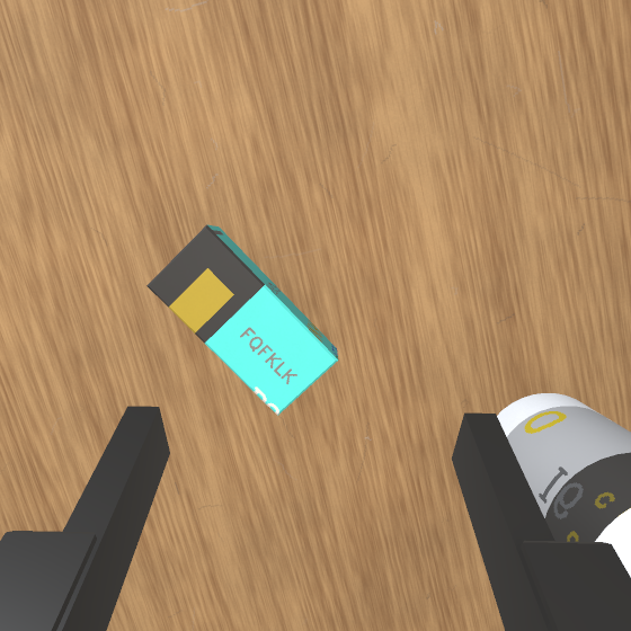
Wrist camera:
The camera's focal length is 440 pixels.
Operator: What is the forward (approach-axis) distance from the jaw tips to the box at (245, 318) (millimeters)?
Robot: 36 millimeters.
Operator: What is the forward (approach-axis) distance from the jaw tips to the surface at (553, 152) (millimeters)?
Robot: 78 millimeters.
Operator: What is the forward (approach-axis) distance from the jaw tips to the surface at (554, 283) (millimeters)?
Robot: 58 millimeters.
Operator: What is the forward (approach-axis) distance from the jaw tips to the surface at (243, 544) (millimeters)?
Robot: 12 millimeters.
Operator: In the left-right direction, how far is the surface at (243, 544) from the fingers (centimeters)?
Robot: 3.1 centimeters left.
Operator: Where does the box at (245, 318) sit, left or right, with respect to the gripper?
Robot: Left.
